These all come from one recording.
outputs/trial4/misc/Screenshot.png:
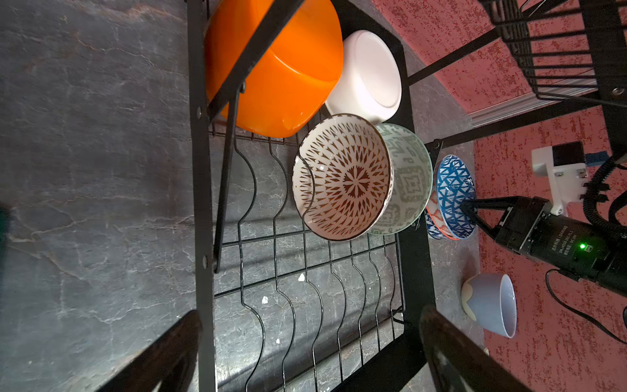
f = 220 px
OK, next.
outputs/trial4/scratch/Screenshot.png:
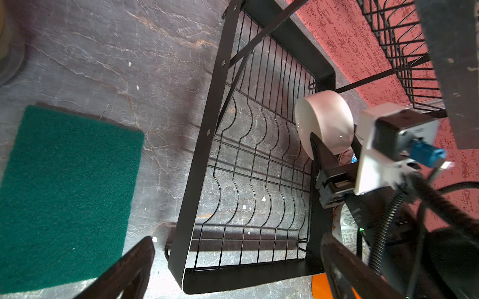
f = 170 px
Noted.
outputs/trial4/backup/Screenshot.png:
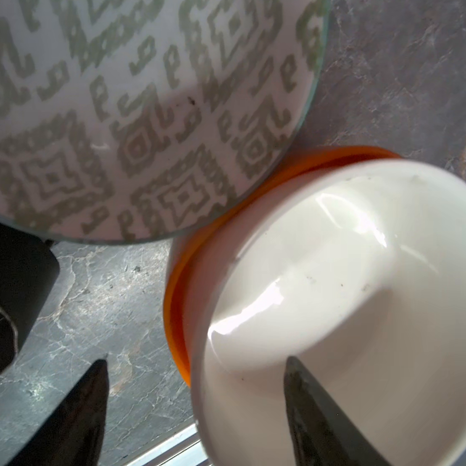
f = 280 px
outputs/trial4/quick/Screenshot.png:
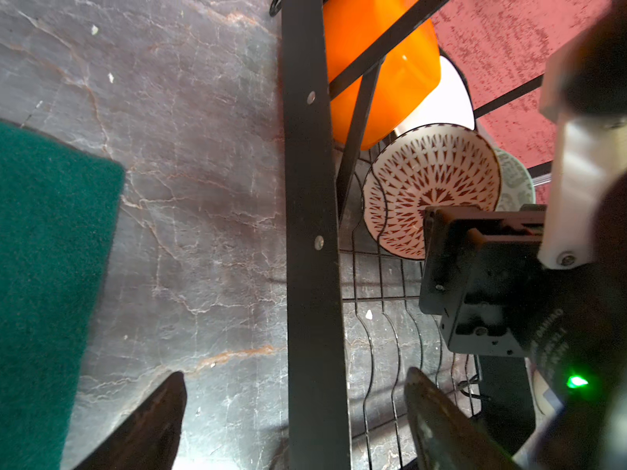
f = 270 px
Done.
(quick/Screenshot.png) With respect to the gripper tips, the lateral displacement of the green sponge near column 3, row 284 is 0.125m left.
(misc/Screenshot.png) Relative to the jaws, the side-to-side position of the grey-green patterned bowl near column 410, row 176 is 0.123m right.
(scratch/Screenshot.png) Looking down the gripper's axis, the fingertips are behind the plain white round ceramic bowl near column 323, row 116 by 0.175m.
